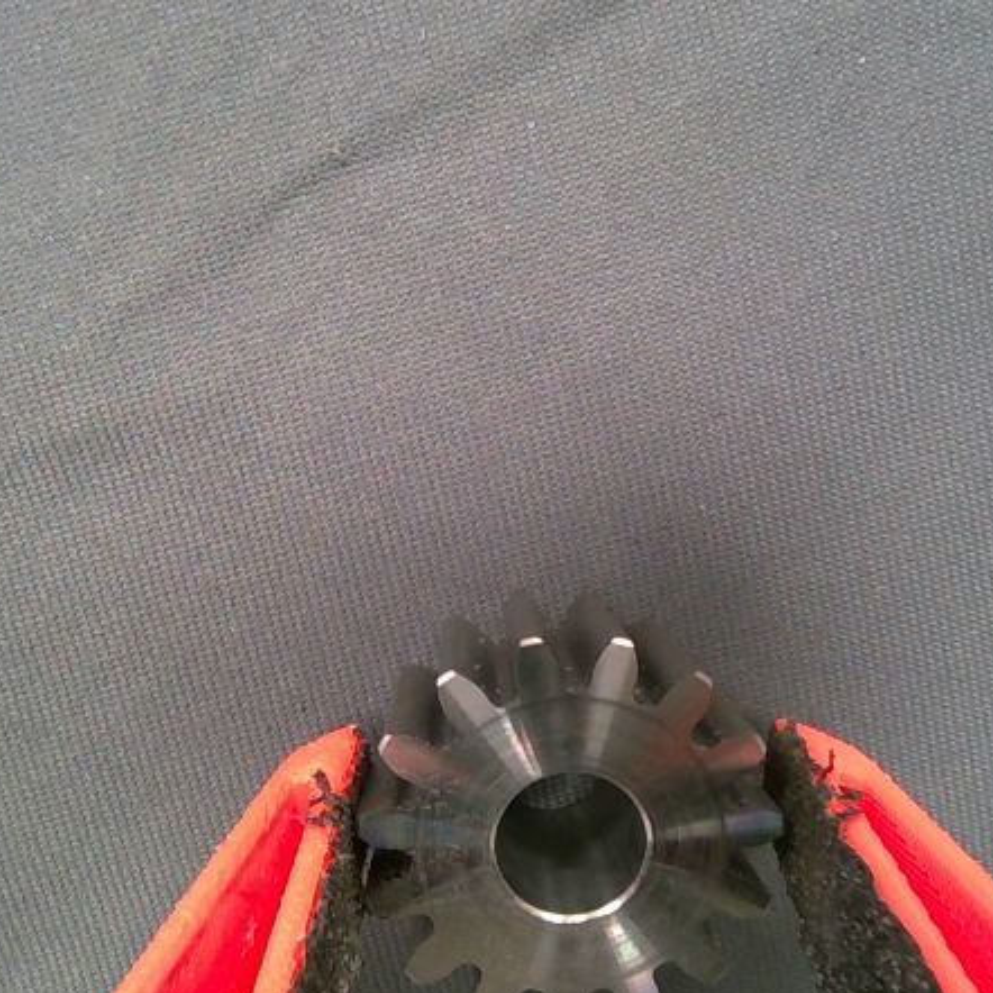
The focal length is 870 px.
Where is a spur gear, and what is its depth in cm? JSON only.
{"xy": [565, 807], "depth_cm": 8.9}
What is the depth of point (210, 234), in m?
0.102
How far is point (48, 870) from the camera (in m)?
0.109
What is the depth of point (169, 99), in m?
0.101
